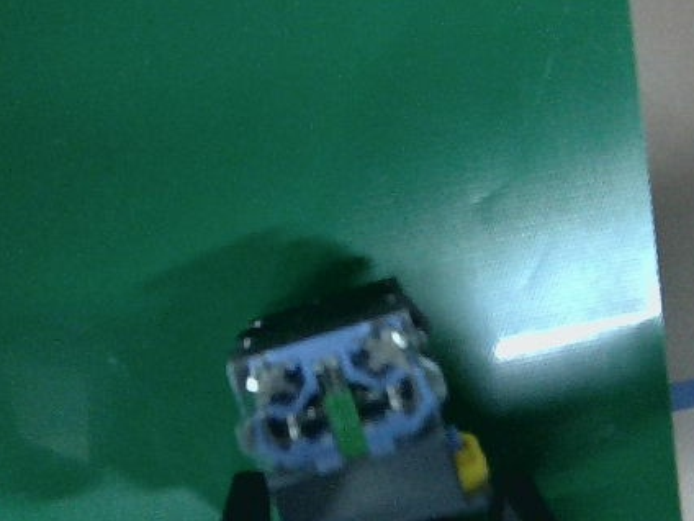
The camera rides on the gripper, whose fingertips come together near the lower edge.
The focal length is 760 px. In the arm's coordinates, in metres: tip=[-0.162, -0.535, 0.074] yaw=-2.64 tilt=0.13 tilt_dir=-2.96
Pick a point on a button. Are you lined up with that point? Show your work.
Button: pixel (334, 407)
Where the gripper would land: (388, 509)
Error right in the image ≈ -0.014 m
Error up in the image ≈ 0.033 m
Image right, in the arm's axes = (cos(yaw), sin(yaw)) = (cos(-2.64), sin(-2.64)) = (-0.877, -0.481)
Image up, in the arm's axes = (-sin(yaw), cos(yaw)) = (0.481, -0.877)
Move = error right * image right + error up * image up = -0.014 * (-0.877, -0.481) + 0.033 * (0.481, -0.877) = (0.028, -0.022) m
Goal = tip + move = (-0.162, -0.535) + (0.028, -0.022) = (-0.134, -0.557) m
Length of the move = sqrt(0.028^2 + (-0.022)^2) = 0.036 m
Lined up (within 0.02 m)? 0.036 >= 0.02, so no
